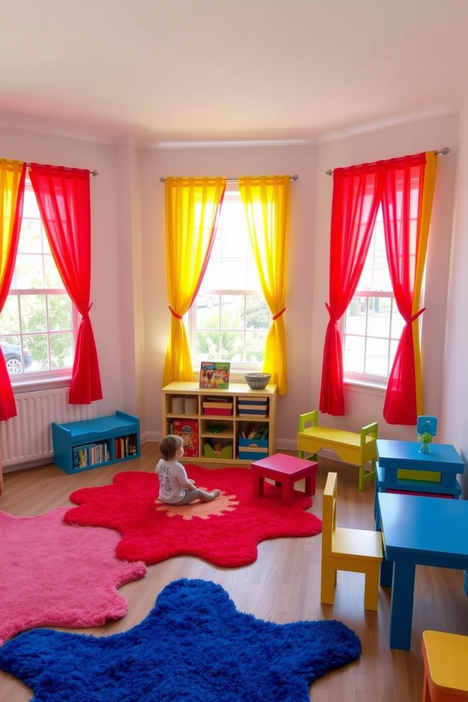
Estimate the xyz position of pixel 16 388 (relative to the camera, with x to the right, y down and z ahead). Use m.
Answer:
(-1.75, 0.30, 4.29)

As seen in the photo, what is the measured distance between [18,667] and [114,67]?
3103 millimetres

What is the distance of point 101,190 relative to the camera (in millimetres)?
4670

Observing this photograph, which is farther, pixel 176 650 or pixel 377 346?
pixel 377 346

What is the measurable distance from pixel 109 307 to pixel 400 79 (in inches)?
115

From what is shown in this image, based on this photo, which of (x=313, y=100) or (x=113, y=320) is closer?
(x=313, y=100)

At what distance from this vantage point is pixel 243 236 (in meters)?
4.88

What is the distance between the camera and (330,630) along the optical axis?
2.37 metres

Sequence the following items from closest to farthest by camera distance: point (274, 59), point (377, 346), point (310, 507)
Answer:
1. point (274, 59)
2. point (310, 507)
3. point (377, 346)

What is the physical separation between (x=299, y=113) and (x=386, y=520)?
9.80 feet

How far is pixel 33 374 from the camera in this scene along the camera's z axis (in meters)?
4.45

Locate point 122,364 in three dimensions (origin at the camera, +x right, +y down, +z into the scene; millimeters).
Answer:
(-1030, 124, 4945)

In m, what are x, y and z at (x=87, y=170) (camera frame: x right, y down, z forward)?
(-1.23, -1.51, 4.50)

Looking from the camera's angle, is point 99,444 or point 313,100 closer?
point 313,100

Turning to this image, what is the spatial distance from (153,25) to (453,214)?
7.78ft

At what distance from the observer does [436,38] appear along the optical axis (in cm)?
274

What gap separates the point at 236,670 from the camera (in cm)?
212

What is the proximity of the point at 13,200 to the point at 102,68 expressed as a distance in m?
1.40

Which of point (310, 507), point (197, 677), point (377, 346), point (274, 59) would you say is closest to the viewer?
point (197, 677)

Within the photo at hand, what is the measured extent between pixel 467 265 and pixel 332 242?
4.40ft

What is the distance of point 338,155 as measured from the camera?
4480 millimetres

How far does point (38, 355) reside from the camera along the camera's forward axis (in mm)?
4478

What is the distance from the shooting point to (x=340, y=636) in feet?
7.62
